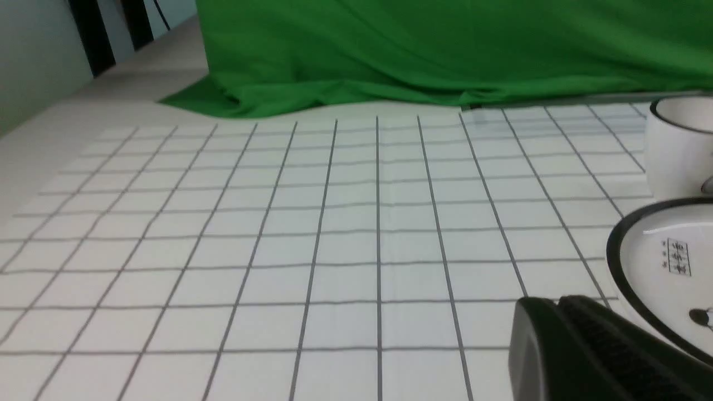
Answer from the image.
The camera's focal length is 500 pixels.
Work out how far point (x=426, y=340) is from the camera's viewpoint. Reply in plain English.
That's 30 centimeters.
Work out how far point (x=595, y=172) is from the camera's viewpoint. Reply in plain English.
That's 45 centimeters.
Work out how far point (x=420, y=142) is from the camera's viewpoint. Reply in plain English.
That's 52 centimeters.
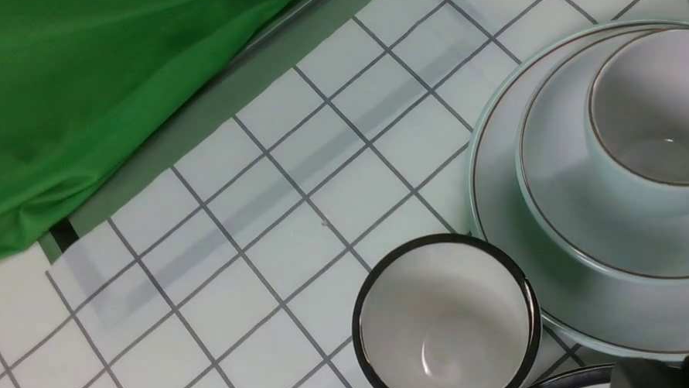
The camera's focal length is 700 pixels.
Work out how far point (x=432, y=149) is from the camera's viewpoint. Reply in plain English.
That's 39 centimeters.
Work out how far point (x=387, y=292) is from the camera's viewpoint. Reply in plain English.
That's 30 centimeters.
Work out how far point (x=637, y=375) is from the camera's viewpoint. Reply in plain English.
That's 10 centimeters.
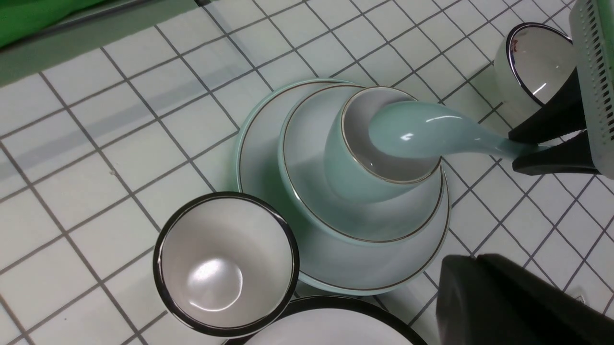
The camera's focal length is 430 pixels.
Work out how far point (x=415, y=65) is from the camera's viewpoint. Reply in plain English.
That's 43 centimeters.
Work out how far point (x=226, y=211) is from the camera's viewpoint. Reply in plain English.
That's 25 centimeters.
Work out how far point (x=247, y=142) is from the camera's viewpoint. Reply in plain English.
That's 32 centimeters.
